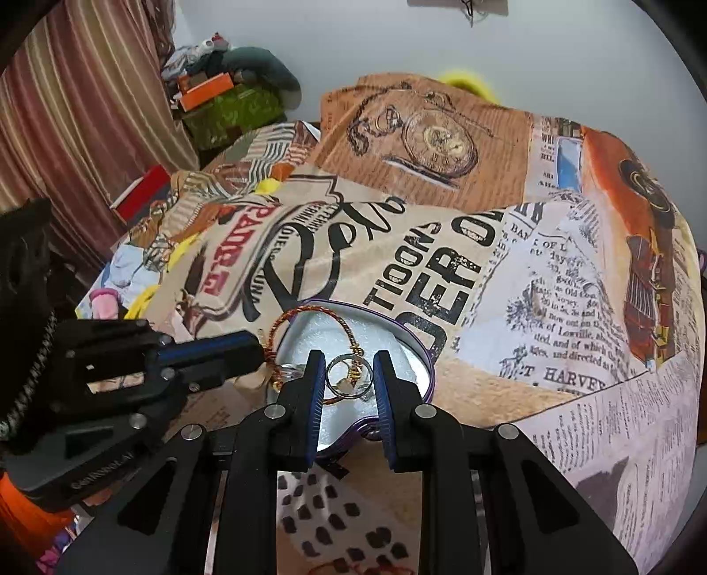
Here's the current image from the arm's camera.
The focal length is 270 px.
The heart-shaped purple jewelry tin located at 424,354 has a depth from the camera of 0.146 m.
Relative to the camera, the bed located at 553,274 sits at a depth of 0.183 m.
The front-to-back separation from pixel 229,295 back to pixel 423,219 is 0.060 m.
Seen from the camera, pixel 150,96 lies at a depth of 0.969 m.
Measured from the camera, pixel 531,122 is 0.411 m away.
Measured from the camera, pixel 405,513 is 0.099 m away.
